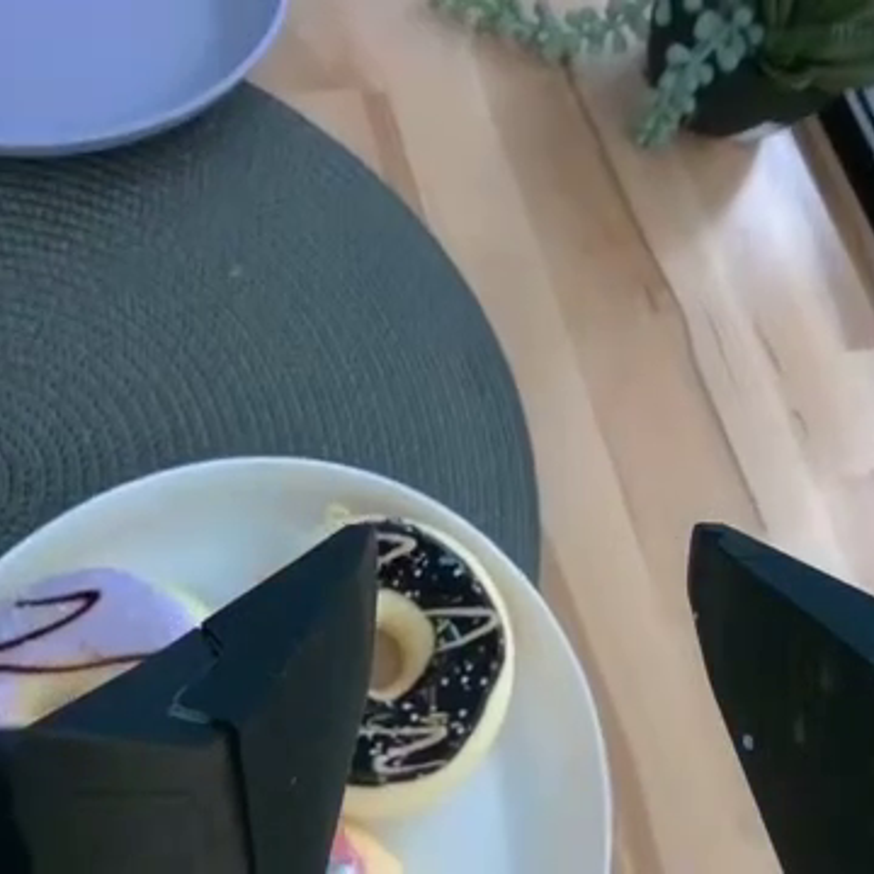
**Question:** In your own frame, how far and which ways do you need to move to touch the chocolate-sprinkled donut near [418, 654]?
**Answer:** 2.7 cm left, 7.8 cm down and 8.9 cm forward in the gripper frame.

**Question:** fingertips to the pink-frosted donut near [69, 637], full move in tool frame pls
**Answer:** Shift 11.2 cm left, 5.9 cm down and 6.9 cm forward.

